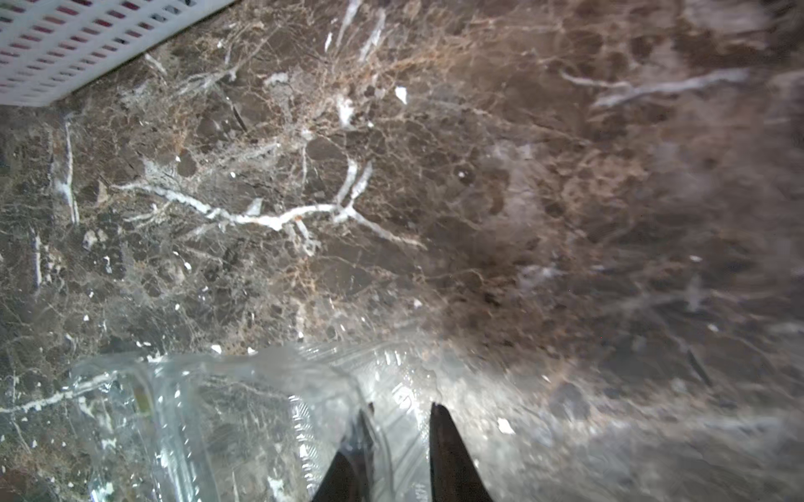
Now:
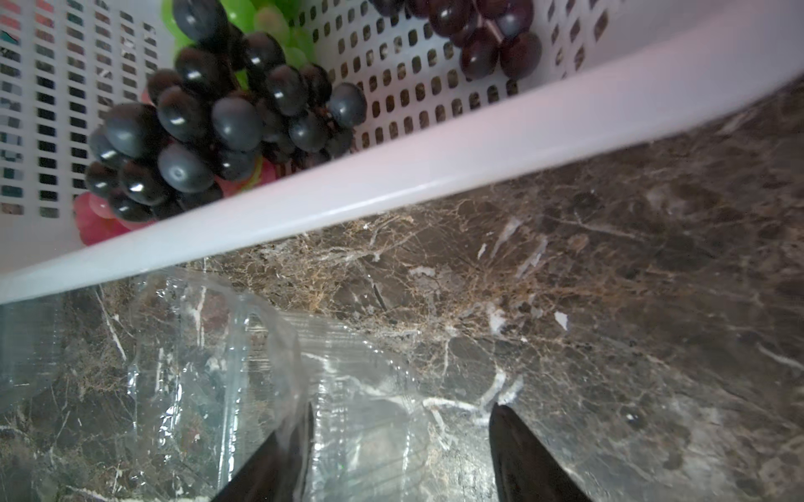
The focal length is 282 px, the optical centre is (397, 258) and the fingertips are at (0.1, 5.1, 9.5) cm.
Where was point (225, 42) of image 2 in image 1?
out of view
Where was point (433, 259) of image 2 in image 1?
[285, 63]
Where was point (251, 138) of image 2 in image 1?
out of view
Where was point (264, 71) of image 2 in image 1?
out of view
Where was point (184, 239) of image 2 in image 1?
out of view
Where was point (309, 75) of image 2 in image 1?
out of view
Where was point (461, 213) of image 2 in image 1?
[307, 5]
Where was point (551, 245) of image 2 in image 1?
[389, 18]
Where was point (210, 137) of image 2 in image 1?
out of view
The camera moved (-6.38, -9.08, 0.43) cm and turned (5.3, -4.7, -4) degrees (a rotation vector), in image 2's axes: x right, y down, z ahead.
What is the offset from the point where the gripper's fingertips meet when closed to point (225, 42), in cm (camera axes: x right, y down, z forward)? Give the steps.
Same point in image 1: out of view, so can't triangulate
Depth: about 11.4 cm
Right of the camera: about -7.0 cm
Down from the camera: about -8.2 cm
From the fingertips = (right, down, depth) - fingertips = (-7.0, -8.2, 11.4) - (0.1, 5.1, 9.5) = (-7.1, -13.3, 1.9) cm
Would closing now pinch that exact spot? no
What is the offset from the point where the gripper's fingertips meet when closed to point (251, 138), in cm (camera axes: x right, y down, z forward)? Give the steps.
Same point in image 1: out of view, so can't triangulate
Depth: about 11.3 cm
Right of the camera: about -5.9 cm
Down from the camera: about -4.5 cm
From the fingertips = (right, down, depth) - fingertips = (-5.9, -4.5, 11.3) - (0.1, 5.1, 9.5) = (-6.0, -9.6, 1.8) cm
Would closing now pinch that exact spot? no
